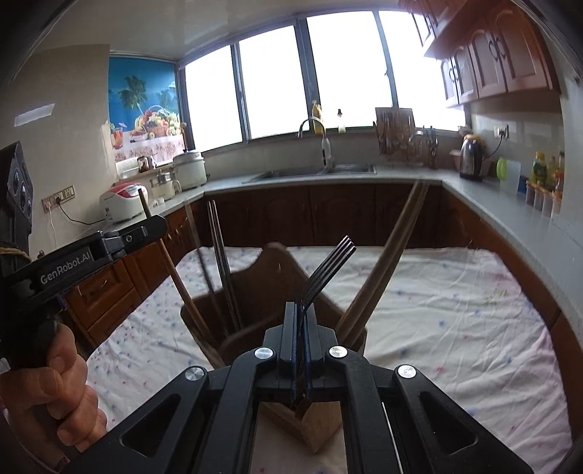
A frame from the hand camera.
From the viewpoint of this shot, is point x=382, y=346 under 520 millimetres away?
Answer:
Yes
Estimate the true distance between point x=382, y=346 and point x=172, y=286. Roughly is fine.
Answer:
454 millimetres
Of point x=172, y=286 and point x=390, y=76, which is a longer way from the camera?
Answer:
Point x=390, y=76
